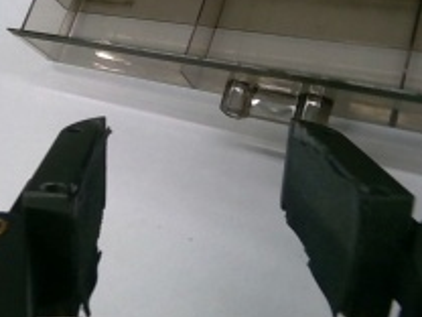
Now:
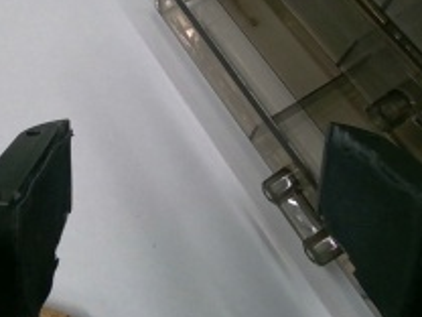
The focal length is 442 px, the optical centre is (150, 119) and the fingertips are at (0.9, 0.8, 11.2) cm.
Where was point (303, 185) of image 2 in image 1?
[253, 82]
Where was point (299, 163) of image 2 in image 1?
[234, 68]
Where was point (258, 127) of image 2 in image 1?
[182, 71]
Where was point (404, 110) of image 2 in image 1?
out of view
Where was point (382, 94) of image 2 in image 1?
out of view
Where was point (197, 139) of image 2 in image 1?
[154, 124]
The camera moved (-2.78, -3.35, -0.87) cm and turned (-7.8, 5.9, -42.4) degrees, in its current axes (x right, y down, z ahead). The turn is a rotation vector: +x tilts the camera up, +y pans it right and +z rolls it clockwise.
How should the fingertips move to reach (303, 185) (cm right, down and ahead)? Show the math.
Same point in image 1: (253, 82)
Lens distortion: small
Corrected for the turn = (253, 82) rotated by (7.8, -5.9, 42.4) degrees = (230, 90)
Disparity in y = 90 − 185 = -95 px
Pixels from centre = 90 − 119 = -29 px
Depth = (focal length × move down − pixels from centre × move ahead) ÷ disparity = (442 × (-3.35) − (-29) × (-0.87)) ÷ (-95) = (-1480.7 − 25.23) ÷ (-95) = -1505.93 ÷ (-95) = 15.9 cm
Right of the camera = (x − centre x) × depth ÷ focal length = (303 − 150) × 15.9 ÷ 442 = 5.5 cm
Down from the camera = (y − centre y) × depth ÷ focal length = (185 − 119) × 15.9 ÷ 442 = 2.4 cm
From the fingertips = (right, down, depth) − fingertips = (5.5, 2.4, 15.9) − (0.9, 0.8, 11.2) = (4.6, 1.6, 4.7) cm
Would the fingertips close on that exact spot? no
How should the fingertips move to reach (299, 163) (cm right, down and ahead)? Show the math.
Same point in image 1: (234, 68)
Lens distortion: small
Corrected for the turn = (234, 68) rotated by (7.8, -5.9, 42.4) degrees = (226, 67)
Disparity in y = 67 − 163 = -96 px
Pixels from centre = 67 − 119 = -52 px
Depth = (focal length × move down − pixels from centre × move ahead) ÷ disparity = (442 × (-3.35) − (-52) × (-0.87)) ÷ (-96) = (-1480.7 − 45.24) ÷ (-96) = -1525.94 ÷ (-96) = 15.9 cm
Right of the camera = (x − centre x) × depth ÷ focal length = (299 − 150) × 15.9 ÷ 442 = 5.4 cm
Down from the camera = (y − centre y) × depth ÷ focal length = (163 − 119) × 15.9 ÷ 442 = 1.6 cm
From the fingertips = (right, down, depth) − fingertips = (5.4, 1.6, 15.9) − (0.9, 0.8, 11.2) = (4.5, 0.8, 4.7) cm
Would the fingertips close on that exact spot? no
